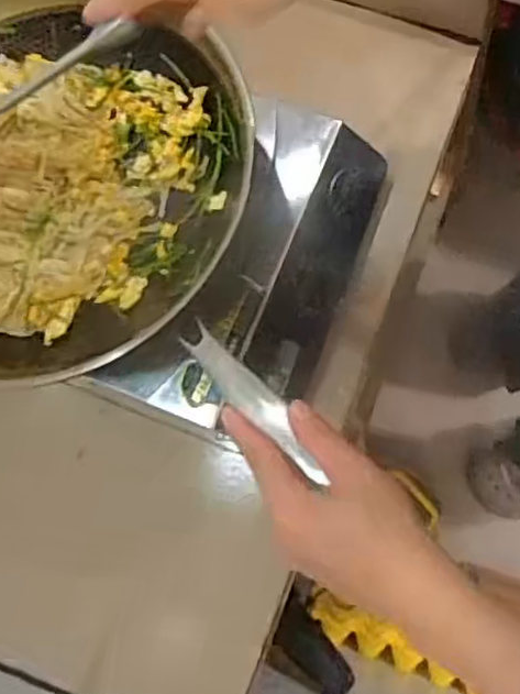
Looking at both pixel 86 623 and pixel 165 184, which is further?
pixel 86 623

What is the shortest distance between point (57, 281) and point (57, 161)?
0.326 feet

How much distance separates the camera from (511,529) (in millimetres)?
1310

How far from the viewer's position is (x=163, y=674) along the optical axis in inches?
30.71

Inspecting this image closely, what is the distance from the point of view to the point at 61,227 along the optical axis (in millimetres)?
624

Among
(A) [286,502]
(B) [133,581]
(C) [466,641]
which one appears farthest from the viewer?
(B) [133,581]

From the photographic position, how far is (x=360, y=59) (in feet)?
2.61

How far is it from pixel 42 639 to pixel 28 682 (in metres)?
0.04

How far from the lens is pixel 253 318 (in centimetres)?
66.2

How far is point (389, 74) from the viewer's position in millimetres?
802

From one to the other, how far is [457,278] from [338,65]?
0.63m

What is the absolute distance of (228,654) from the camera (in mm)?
793

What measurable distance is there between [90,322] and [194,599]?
0.34 metres

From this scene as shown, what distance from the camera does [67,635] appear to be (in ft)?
2.60

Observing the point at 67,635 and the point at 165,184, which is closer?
the point at 165,184

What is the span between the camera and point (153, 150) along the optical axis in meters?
0.63

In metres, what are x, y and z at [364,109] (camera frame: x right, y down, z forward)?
(0.124, -0.289, 0.841)

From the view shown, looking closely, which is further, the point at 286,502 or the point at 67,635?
the point at 67,635

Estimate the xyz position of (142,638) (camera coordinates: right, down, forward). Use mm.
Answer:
(-97, 253, 800)

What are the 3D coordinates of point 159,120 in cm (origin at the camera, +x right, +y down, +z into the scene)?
(-8.5, -19.8, 62.5)

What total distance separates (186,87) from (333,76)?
273mm

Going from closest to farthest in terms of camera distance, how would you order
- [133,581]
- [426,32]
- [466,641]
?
1. [466,641]
2. [426,32]
3. [133,581]

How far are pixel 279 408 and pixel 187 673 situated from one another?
0.38m
